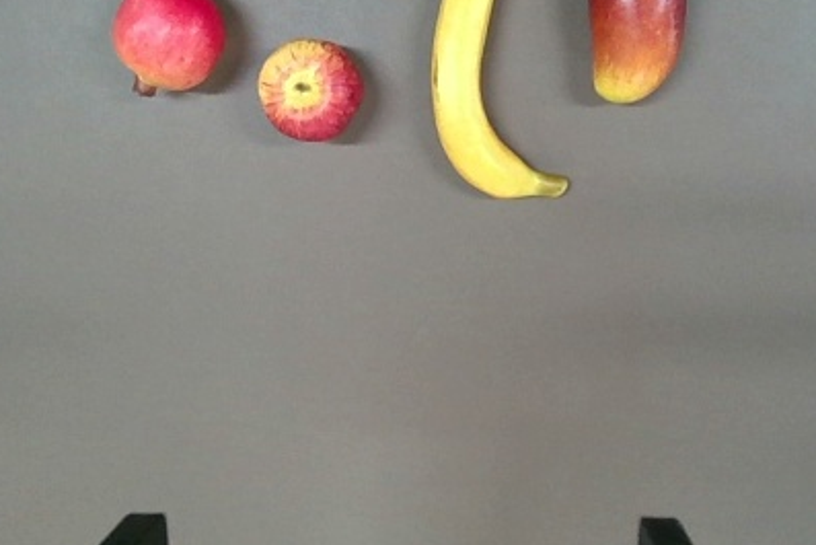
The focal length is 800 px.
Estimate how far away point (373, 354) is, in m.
0.654
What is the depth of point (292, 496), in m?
0.684
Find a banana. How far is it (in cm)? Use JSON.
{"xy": [479, 157], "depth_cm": 58.0}
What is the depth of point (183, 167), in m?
0.633
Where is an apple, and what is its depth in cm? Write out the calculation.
Location: (311, 83)
Edges: (260, 90), (362, 90)
Size in the image = 362 - 260 = 102 px
Actual size ≈ 7.1 cm
Depth = focal length · actual size / size in the image = 800 · 7.1 / 102 = 55.7 cm
